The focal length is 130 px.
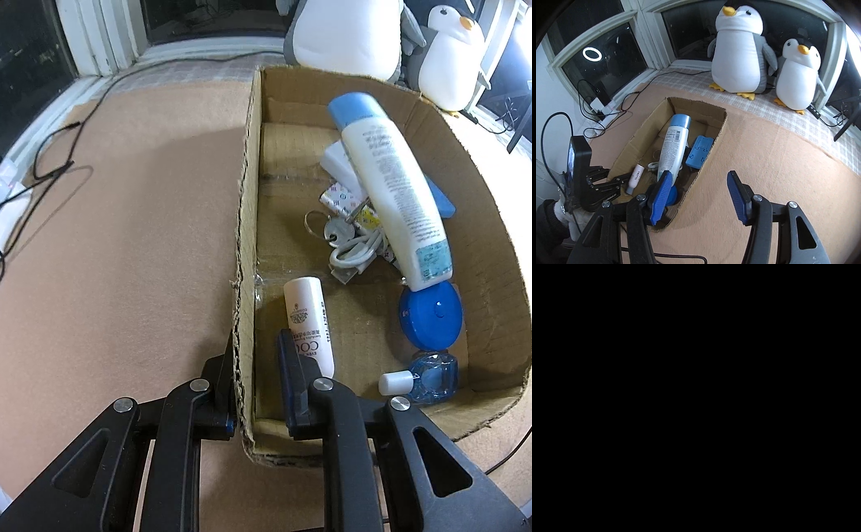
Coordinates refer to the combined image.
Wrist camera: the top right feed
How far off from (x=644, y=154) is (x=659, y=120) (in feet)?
0.306

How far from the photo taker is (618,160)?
230mm

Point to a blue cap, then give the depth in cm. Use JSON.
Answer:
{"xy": [672, 196], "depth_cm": 21.1}

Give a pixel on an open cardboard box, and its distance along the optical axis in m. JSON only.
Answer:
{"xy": [716, 140], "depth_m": 0.215}

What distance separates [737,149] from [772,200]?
13.3 cm

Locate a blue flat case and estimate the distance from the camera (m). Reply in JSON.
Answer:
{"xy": [699, 151], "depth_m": 0.251}

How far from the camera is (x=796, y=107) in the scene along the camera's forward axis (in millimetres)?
267

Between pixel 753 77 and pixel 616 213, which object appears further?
pixel 753 77

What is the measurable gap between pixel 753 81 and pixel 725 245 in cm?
39.0

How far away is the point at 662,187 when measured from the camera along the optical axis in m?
0.089

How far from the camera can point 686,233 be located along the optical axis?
0.191m

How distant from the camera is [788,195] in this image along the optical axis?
18.9cm

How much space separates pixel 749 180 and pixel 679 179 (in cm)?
14.2

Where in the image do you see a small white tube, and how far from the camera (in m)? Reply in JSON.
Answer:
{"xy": [635, 176], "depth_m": 0.243}

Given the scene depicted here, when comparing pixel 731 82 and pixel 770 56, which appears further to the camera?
pixel 731 82

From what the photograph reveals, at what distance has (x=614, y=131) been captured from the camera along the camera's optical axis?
37.5 cm

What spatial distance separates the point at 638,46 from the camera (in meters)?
0.434

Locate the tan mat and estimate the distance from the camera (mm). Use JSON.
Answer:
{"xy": [770, 162], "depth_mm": 233}

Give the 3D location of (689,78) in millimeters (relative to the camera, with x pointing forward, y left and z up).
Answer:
(451, 38, 245)

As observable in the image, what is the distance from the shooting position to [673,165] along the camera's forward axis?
8.68 inches

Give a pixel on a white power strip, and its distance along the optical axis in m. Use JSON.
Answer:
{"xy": [608, 119], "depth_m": 0.393}

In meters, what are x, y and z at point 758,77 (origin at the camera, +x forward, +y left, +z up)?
(0.283, -0.161, 0.173)
